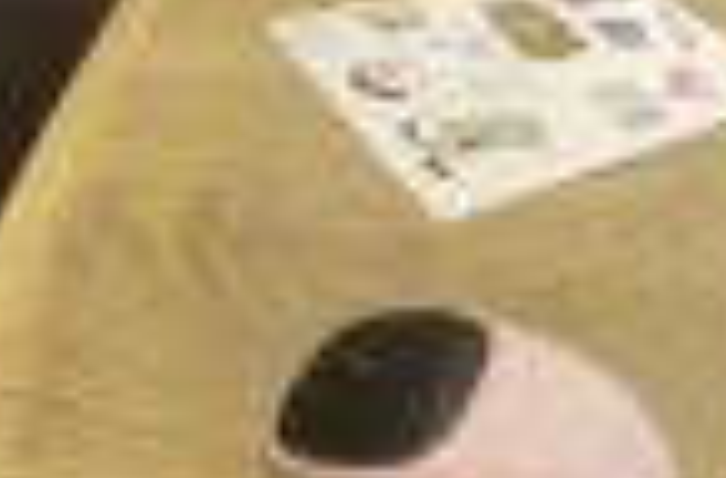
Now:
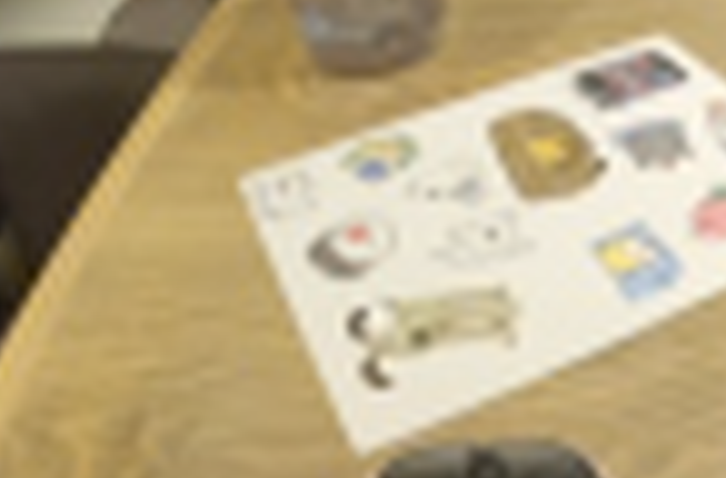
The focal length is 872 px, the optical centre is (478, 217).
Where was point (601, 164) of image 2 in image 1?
[582, 41]
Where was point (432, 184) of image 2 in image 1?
[448, 38]
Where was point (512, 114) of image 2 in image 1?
out of view
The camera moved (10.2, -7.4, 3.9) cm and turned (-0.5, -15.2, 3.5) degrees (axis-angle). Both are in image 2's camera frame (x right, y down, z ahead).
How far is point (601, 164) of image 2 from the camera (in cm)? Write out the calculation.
Match in image 1: (582, 41)
Lens distortion: small
Without the rotation = (582, 41) rotated by (0.5, 15.2, -3.5) degrees = (818, 7)
Disparity in x = 818 − 601 = 217 px
Pixels from centre = 818 − 478 = 340 px
Depth = (focal length × move right − pixels from centre × move ahead) ÷ disparity = (872 × 10.2 − 340 × 3.9) ÷ 217 = (8894.4 − 1326) ÷ 217 = 7568.4 ÷ 217 = 34.9 cm
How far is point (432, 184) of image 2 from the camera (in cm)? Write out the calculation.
Match in image 1: (448, 38)
Lens distortion: small
Without the rotation = (448, 38) rotated by (0.5, 15.2, -3.5) degrees = (671, 20)
Disparity in x = 671 − 432 = 239 px
Pixels from centre = 671 − 478 = 193 px
Depth = (focal length × move right − pixels from centre × move ahead) ÷ disparity = (872 × 10.2 − 193 × 3.9) ÷ 239 = (8894.4 − 752.7) ÷ 239 = 8141.7 ÷ 239 = 34.1 cm
